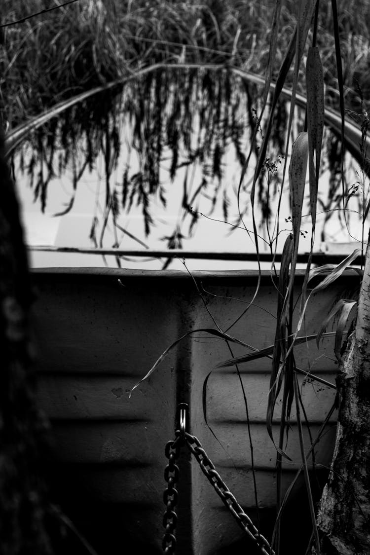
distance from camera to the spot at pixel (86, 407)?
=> 243.8cm
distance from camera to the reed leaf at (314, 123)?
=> 182.5cm
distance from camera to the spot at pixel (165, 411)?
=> 235.4cm
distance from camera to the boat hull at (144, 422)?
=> 240.4cm
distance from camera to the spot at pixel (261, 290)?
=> 227.0cm
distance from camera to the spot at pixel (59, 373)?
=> 240.5cm
